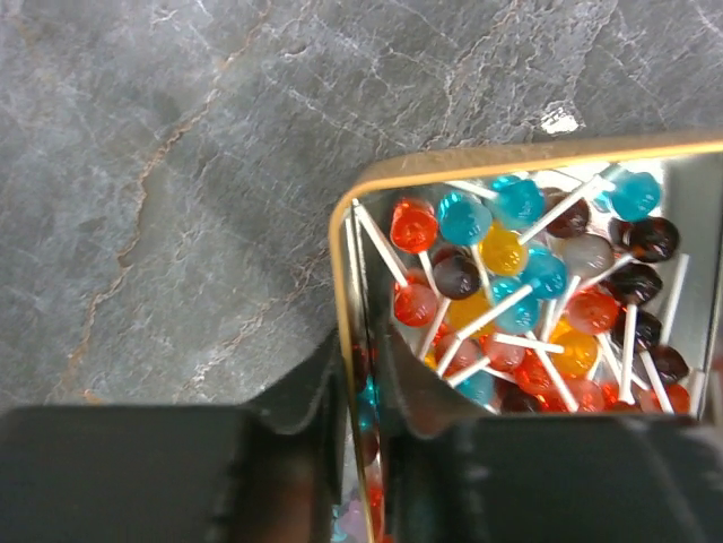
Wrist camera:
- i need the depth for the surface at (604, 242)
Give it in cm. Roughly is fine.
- About 13 cm from the camera.
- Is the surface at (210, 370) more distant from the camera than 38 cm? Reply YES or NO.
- NO
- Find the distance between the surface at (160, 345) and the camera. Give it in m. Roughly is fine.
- Somewhere near 0.17 m.
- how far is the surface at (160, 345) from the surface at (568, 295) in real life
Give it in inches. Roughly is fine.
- 6 in or so.
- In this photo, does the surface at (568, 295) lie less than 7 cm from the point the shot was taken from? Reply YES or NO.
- NO
